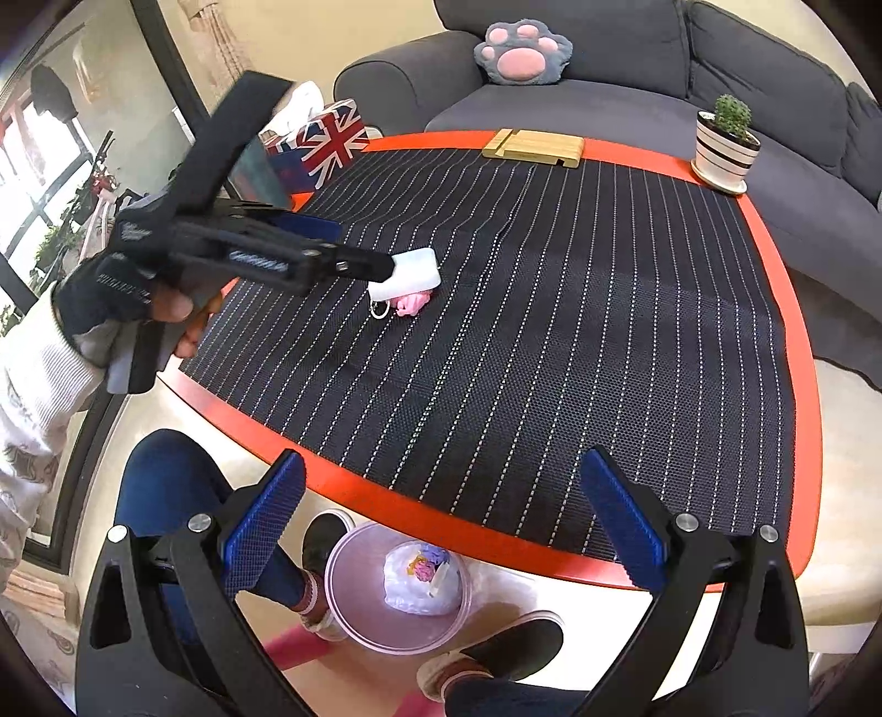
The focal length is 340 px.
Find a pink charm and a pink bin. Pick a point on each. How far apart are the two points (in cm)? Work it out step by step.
Pink charm: pixel (408, 304), depth ≈ 25.6 cm
Pink bin: pixel (353, 573), depth ≈ 45.9 cm
Difference across the image ≈ 41.0 cm
Depth difference = 45.9 − 25.6 = 20.3 cm
Distance = √(difference across the image² + depth difference²) = √(41.0² + 20.3²) = 45.8 cm
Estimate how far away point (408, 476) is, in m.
0.199
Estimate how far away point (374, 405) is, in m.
0.230
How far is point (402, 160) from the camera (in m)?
0.436
